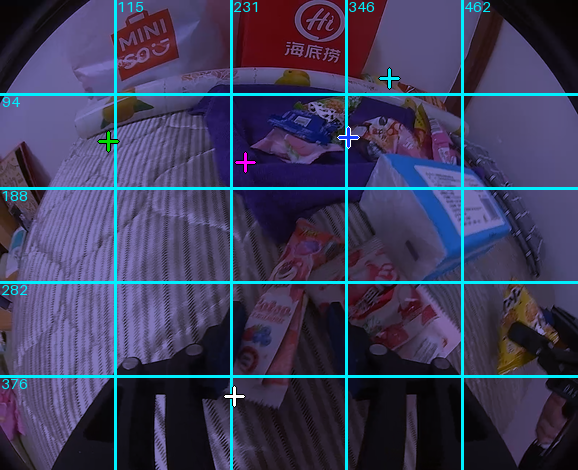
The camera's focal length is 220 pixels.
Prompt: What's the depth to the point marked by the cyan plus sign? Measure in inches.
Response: 16.1 inches

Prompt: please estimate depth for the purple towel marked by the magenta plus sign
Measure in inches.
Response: 5.1 inches

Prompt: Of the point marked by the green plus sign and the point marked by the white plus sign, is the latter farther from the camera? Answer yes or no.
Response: no

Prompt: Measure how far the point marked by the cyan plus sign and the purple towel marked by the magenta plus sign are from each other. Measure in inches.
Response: 22.7 inches

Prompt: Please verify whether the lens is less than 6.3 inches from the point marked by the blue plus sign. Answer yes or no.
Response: no

